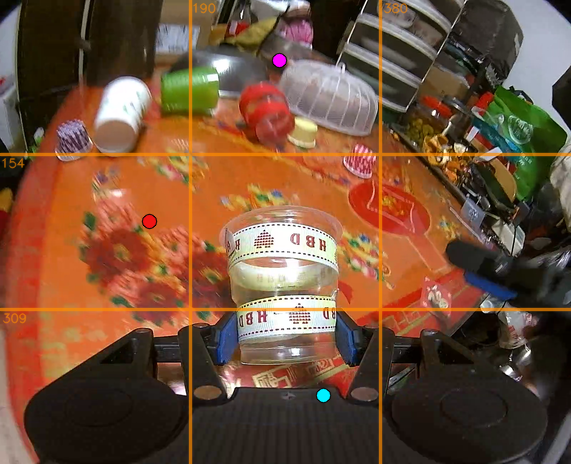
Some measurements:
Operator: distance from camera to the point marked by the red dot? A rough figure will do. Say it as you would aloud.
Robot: Twenty-one centimetres.
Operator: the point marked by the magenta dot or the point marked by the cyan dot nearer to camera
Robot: The point marked by the cyan dot.
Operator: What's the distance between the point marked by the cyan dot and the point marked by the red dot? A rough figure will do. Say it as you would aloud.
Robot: Twenty-one centimetres.
